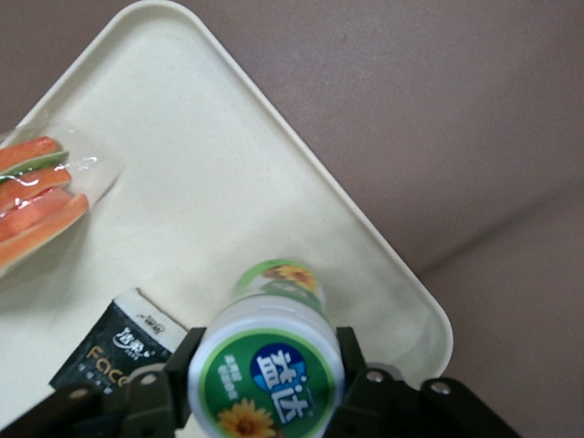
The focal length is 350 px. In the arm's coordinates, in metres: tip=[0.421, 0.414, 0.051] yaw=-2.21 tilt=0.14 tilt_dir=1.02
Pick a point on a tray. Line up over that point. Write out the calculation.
Tray: at (228, 210)
Spot straight below the gripper: (273, 340)
Offset right in the picture ~ -0.036 m
Offset up in the picture ~ 0.052 m
Picture right, in the arm's axes = (cos(yaw), sin(yaw)) = (cos(-2.21), sin(-2.21)) = (-0.597, -0.803)
Picture up, in the arm's axes = (-sin(yaw), cos(yaw)) = (0.803, -0.597)
Move = offset right * picture right + offset up * picture up = -0.036 * (-0.597, -0.803) + 0.052 * (0.803, -0.597) = (0.063, -0.002) m
New position = tip + move = (0.421, 0.414) + (0.063, -0.002) = (0.484, 0.412) m
Length of the move = sqrt(0.063**2 + (-0.002)**2) = 0.063 m
Lined up already (within 0.02 m)? 0.063 >= 0.02, so no
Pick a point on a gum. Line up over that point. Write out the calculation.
Gum: at (265, 368)
Spot straight below the gripper: (273, 340)
Offset right in the picture ~ 0.006 m (as if seen from straight overhead; perspective puts the point's pixel left of the landing spot)
Offset up in the picture ~ 0.010 m (as if seen from straight overhead; perspective puts the point's pixel below the landing spot)
Picture right, in the arm's axes = (cos(yaw), sin(yaw)) = (cos(-2.21), sin(-2.21)) = (-0.597, -0.803)
Picture up, in the arm's axes = (-sin(yaw), cos(yaw)) = (0.803, -0.597)
Move = offset right * picture right + offset up * picture up = 0.006 * (-0.597, -0.803) + 0.010 * (0.803, -0.597) = (0.004, -0.011) m
New position = tip + move = (0.421, 0.414) + (0.004, -0.011) = (0.425, 0.403) m
Length of the move = sqrt(0.004**2 + (-0.011)**2) = 0.012 m
Lined up already (within 0.02 m)? 0.012 < 0.02, so yes
